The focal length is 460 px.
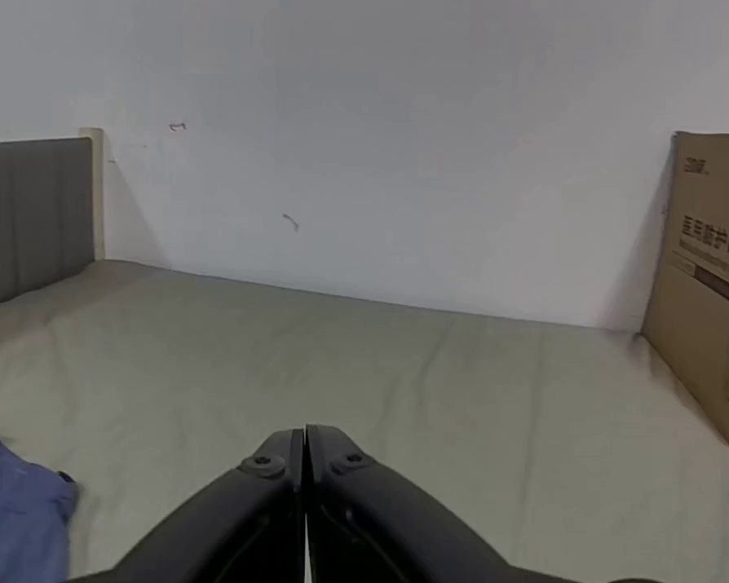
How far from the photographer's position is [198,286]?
3.600 feet

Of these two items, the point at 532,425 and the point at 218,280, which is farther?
the point at 218,280

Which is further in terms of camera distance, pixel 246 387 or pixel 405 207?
pixel 405 207

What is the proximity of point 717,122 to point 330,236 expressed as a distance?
1.031 m

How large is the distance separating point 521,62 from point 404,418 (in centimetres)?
80.4

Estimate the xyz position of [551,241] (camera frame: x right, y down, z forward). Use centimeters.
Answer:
(44.8, -10.8, 105.1)

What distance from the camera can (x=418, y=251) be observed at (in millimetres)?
1105

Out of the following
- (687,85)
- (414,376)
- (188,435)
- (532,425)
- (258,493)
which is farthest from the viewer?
(687,85)

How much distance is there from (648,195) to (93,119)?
1.509 metres

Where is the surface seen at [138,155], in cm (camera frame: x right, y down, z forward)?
(-62.3, -36.7, 113.6)

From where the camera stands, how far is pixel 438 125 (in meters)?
1.007

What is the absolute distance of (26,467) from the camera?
0.423 meters

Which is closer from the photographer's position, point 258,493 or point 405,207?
point 258,493

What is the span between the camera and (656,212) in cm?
98.8

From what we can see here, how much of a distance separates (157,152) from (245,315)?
54.7 cm

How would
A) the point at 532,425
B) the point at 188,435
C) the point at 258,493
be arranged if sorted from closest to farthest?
1. the point at 258,493
2. the point at 188,435
3. the point at 532,425

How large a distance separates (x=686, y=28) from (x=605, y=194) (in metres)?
0.475

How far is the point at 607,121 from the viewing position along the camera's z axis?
94.3cm

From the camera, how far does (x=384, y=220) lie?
109.4 centimetres

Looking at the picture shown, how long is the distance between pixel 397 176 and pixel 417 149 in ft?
0.256

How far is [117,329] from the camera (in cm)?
81.0

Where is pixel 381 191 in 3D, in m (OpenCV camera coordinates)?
(0.041, -0.235, 1.074)

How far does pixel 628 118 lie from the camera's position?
93.2 cm
